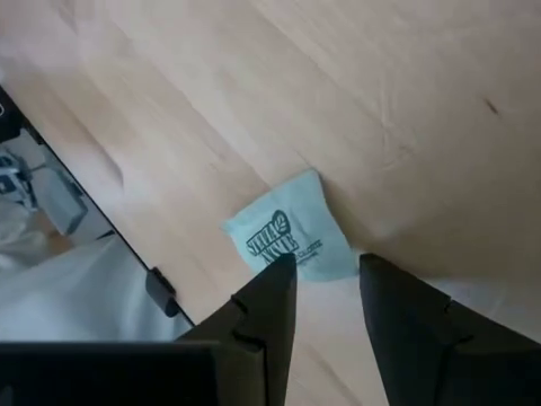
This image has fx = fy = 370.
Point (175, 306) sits 9.9 inches from the camera.
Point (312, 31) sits 2.8 inches from the camera.
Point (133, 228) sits 8.6 inches from the camera.
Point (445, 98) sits 2.4 inches from the camera.
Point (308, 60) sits 3.0 inches from the camera.
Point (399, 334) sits 3.0 inches from the camera.
